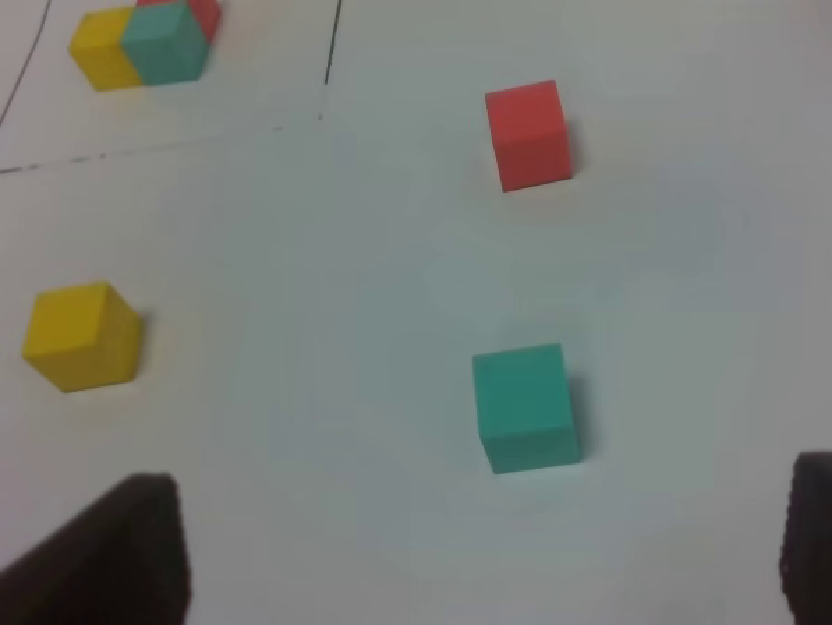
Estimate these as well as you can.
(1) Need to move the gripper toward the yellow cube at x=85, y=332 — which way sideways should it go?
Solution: left
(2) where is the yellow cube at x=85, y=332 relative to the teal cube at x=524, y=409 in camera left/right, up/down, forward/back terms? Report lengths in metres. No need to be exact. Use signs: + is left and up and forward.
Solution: (0.21, 0.03, 0.06)
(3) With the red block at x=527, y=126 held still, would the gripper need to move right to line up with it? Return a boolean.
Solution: True
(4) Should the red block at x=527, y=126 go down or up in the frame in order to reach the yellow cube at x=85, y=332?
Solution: down
